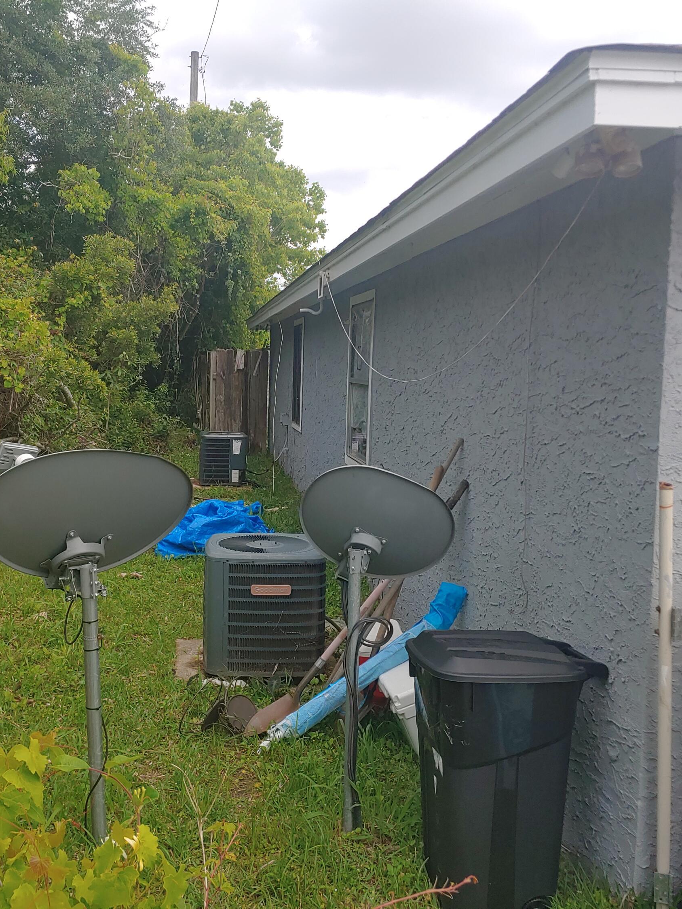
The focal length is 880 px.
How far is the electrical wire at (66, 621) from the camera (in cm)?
306.7
